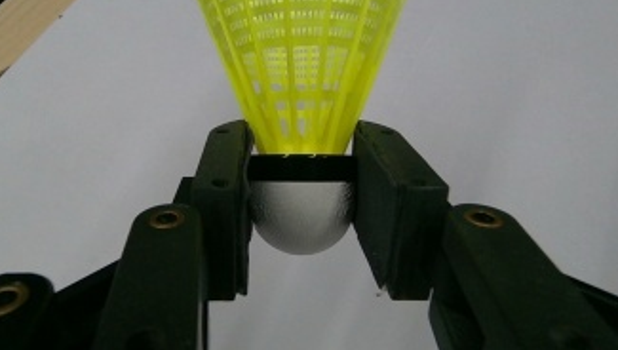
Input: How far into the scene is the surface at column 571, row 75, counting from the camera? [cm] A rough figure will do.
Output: ~24 centimetres
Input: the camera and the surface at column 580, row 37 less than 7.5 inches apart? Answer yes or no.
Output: No
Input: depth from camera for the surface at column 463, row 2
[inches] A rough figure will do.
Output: ~10 inches
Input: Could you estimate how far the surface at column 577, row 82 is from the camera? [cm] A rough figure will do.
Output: ~23 centimetres
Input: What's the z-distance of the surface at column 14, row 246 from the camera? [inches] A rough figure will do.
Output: ~8 inches
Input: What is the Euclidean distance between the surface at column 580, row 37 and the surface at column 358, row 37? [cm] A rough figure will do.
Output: ~23 centimetres
